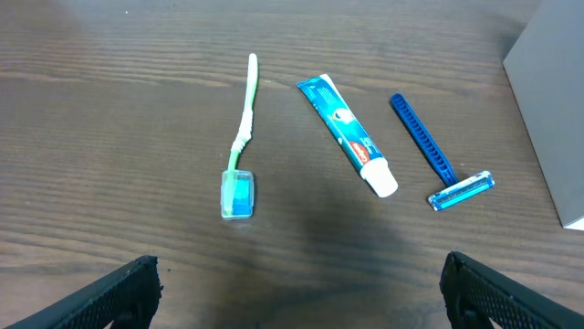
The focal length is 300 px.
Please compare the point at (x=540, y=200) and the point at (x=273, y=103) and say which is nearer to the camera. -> The point at (x=540, y=200) is in front.
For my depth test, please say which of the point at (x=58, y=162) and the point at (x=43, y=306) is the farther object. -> That's the point at (x=58, y=162).
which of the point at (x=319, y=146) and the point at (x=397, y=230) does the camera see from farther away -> The more distant is the point at (x=319, y=146).
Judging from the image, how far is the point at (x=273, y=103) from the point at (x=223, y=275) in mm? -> About 161 millimetres, straight-line.
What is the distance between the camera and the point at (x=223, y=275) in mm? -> Its depth is about 195 millimetres.
